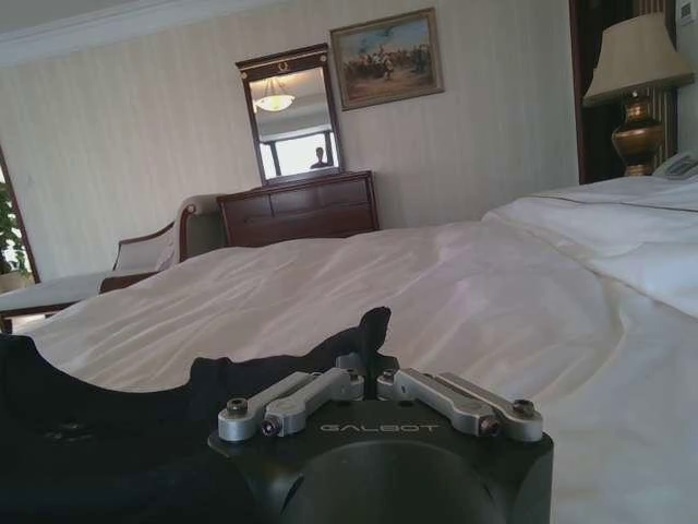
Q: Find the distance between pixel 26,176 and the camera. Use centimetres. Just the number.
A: 381.5
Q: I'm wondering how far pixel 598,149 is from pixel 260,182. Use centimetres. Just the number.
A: 260.5
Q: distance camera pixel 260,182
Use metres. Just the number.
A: 3.585
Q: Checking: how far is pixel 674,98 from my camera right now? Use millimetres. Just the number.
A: 2063
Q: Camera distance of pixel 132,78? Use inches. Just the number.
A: 139.4
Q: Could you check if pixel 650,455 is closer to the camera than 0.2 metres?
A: nope
